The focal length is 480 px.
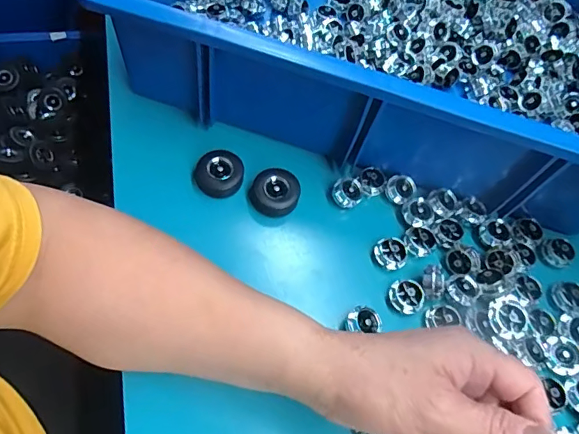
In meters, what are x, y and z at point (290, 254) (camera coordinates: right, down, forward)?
(0.000, 0.028, 0.372)

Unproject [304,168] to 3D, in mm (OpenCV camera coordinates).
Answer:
(13, -42, 412)

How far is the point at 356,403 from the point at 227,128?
0.254m

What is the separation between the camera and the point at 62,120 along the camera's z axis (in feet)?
2.036

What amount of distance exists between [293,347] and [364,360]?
3.7 cm

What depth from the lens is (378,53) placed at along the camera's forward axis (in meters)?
0.419

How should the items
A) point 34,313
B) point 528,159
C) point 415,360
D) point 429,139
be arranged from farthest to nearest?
point 429,139 > point 528,159 > point 34,313 > point 415,360

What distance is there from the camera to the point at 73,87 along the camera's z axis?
64.7cm

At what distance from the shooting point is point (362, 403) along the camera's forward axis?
0.799 ft

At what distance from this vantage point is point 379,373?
9.62 inches

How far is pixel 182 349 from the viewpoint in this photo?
269 millimetres

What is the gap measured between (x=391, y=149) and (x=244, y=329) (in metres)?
0.208

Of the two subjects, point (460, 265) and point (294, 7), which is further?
point (294, 7)

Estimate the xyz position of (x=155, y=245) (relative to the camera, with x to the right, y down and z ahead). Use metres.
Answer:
(-0.082, 0.017, 0.291)

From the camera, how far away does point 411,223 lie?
389mm

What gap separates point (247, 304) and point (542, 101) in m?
0.348

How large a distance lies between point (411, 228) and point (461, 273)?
50mm

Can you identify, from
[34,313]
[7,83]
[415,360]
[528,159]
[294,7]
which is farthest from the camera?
[7,83]

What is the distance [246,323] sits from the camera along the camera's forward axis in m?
0.269

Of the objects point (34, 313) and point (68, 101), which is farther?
point (68, 101)

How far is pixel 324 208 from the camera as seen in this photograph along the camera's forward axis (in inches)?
15.85

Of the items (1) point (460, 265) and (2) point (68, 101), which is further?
(2) point (68, 101)

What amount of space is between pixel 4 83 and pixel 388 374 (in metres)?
0.635
